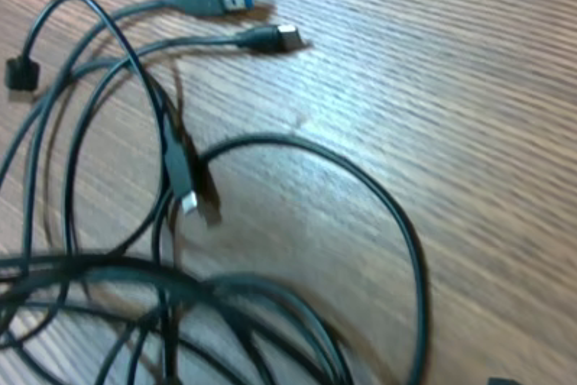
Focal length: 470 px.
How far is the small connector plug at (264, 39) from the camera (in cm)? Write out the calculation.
Real span ≈ 2.7 cm
Endpoints: (237, 39), (301, 39)
Span in the image = 301 - 237 = 64 px
Depth = focal length · real span / span in the image = 470 · 2.7 / 64 = 19.8 cm
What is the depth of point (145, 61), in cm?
22.5
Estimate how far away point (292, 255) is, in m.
0.18
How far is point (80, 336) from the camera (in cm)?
22.3
